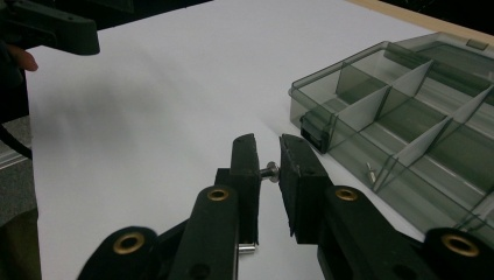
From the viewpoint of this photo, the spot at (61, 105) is 273 mm away.
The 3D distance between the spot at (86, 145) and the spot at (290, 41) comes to 278 mm.
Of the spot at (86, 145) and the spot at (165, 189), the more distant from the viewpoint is the spot at (86, 145).
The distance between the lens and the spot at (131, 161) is 215 mm.
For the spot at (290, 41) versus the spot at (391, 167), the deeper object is the spot at (290, 41).
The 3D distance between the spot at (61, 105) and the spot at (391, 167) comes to 318 mm.
